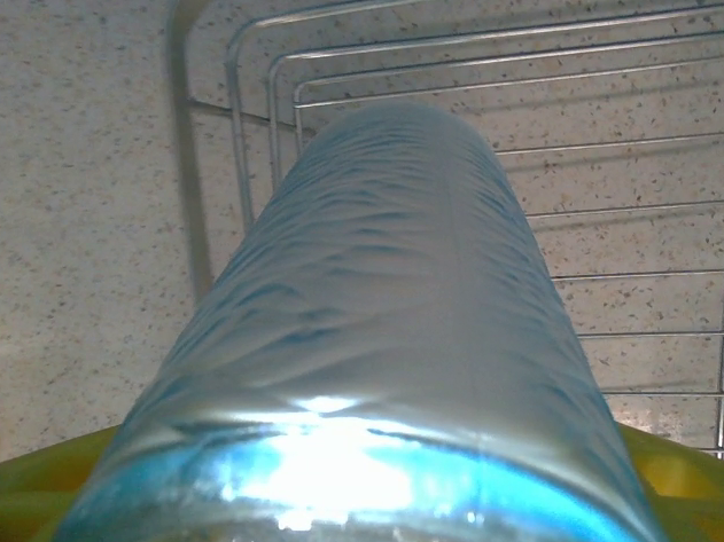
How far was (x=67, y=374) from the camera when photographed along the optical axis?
280 millimetres

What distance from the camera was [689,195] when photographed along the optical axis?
221 mm

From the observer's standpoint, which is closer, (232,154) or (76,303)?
(232,154)

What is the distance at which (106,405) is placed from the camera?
281mm

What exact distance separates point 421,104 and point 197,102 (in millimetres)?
119

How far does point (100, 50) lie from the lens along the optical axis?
0.24 m

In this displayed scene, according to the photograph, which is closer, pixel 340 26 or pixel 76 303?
pixel 340 26

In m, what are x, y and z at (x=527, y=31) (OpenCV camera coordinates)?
(0.080, -0.116, 0.214)

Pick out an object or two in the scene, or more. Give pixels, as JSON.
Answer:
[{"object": "pale blue cup", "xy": [384, 339]}]

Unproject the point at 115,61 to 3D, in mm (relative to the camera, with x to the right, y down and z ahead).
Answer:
(-134, -114, 239)

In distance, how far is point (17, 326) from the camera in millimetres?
277

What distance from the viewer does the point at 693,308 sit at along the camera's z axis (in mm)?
232

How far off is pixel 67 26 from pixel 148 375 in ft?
0.66

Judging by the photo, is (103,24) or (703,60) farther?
(103,24)

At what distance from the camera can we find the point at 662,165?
0.22 meters

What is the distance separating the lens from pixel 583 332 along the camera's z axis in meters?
0.24

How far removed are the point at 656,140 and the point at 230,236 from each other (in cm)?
22.6

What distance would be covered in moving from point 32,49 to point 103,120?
0.05 metres
